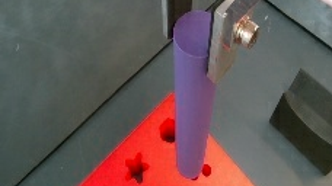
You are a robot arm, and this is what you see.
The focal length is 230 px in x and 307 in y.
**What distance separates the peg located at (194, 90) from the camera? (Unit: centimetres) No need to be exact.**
16 centimetres.

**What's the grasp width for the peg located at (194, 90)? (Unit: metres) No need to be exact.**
0.03 metres.

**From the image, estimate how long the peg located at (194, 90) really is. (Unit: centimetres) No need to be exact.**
16 centimetres.

